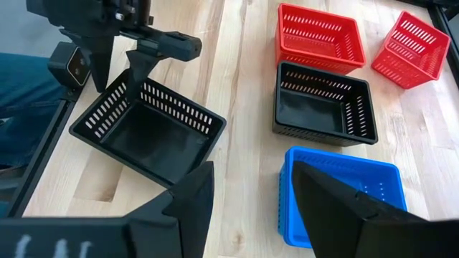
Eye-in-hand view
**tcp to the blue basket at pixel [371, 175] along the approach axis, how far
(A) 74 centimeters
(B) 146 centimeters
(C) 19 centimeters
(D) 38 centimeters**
C

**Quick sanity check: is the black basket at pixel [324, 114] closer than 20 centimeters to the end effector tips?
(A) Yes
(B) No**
B

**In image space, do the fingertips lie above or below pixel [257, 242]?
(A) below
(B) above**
B

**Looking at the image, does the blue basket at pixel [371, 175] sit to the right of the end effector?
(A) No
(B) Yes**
B

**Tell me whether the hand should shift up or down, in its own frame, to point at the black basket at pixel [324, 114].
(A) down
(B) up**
A

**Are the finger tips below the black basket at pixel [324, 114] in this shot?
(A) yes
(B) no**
A

